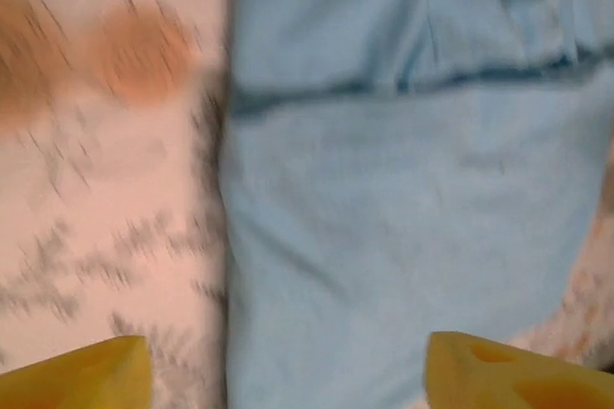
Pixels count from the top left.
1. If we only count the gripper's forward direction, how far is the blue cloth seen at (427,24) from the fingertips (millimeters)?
119 mm.
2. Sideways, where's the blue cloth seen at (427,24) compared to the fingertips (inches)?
Right 2.1 in.
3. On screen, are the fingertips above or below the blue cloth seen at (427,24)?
Below.
